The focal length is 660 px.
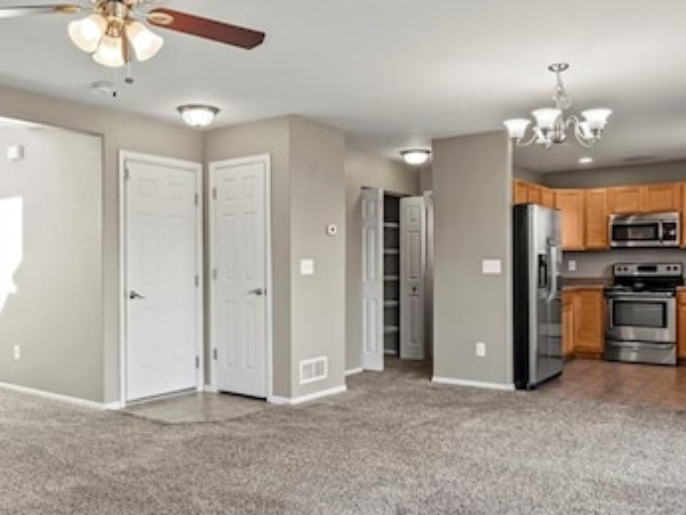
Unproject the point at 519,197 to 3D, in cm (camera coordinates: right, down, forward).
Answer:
(195, -66, 758)

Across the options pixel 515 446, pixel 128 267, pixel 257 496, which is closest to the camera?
pixel 257 496

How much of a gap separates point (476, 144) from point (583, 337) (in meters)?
3.42

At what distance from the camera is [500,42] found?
3899mm

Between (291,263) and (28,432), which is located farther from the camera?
(291,263)

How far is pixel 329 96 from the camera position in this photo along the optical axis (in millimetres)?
4994

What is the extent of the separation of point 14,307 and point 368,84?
148 inches

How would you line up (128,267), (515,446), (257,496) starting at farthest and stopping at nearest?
(128,267), (515,446), (257,496)

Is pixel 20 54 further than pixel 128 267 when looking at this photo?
No

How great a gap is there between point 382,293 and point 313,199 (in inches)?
85.2

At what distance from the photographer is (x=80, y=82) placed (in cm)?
442

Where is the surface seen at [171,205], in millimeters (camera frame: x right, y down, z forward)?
(-1529, -460, 5756)

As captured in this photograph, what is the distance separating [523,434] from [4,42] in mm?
4081

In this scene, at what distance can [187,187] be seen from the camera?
594cm

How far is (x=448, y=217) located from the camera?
21.6 feet

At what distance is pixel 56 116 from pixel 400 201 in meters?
4.50

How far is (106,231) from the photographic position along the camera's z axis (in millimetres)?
5172

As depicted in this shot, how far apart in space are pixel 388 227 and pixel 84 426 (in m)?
4.53

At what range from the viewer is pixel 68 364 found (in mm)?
5371

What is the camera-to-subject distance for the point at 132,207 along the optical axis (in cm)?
538

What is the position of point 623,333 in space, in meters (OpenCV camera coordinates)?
(3.32, 0.91, 8.25)

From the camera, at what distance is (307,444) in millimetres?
4230

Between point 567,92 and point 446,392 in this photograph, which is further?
point 446,392
